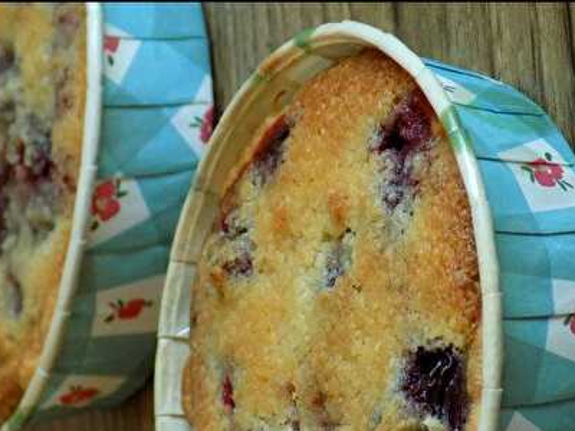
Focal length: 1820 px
Please tell me how long the dark red fruit piece seen at x=404, y=147 is. Reply in plain English. Answer: That's around 0.8 in.
How far away does the dark red fruit piece seen at x=404, y=147 sit from the point where this was shot? Reply in plain English. Answer: Maybe 11.7 in.
